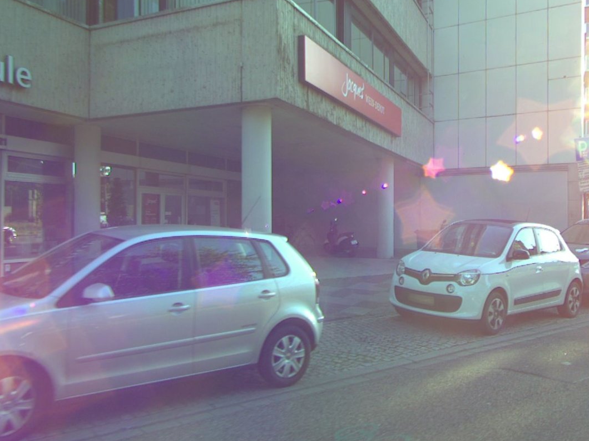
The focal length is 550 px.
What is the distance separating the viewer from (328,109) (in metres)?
12.6

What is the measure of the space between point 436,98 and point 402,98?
570 centimetres

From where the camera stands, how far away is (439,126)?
23.8m

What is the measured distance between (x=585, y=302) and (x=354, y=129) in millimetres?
6533

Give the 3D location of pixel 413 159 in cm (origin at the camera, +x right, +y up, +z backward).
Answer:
(451, 225, -2098)

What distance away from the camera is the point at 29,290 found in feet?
13.7

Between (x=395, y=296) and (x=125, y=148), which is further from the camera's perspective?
(x=125, y=148)

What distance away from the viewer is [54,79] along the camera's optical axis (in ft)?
37.4

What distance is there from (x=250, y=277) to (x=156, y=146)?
40.3ft

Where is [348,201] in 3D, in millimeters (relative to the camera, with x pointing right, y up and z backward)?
(2516, 860, -25762)

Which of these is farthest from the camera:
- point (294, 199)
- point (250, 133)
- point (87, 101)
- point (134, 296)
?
point (294, 199)

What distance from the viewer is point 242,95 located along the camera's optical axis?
1053 cm

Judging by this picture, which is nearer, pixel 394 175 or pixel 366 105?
pixel 366 105

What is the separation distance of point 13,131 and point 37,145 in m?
0.57

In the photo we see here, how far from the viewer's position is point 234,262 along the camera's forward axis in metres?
5.63

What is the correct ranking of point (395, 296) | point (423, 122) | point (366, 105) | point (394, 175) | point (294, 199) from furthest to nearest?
point (294, 199), point (423, 122), point (394, 175), point (366, 105), point (395, 296)

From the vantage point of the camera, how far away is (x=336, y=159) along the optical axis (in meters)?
20.9

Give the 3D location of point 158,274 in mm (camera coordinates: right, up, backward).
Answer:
(-1407, -537, -5709)

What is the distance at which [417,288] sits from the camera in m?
8.05

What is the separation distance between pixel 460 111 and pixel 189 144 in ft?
40.4

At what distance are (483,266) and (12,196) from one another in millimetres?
25785

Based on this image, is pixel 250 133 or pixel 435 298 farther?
pixel 250 133

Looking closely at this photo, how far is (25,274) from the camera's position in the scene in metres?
5.08
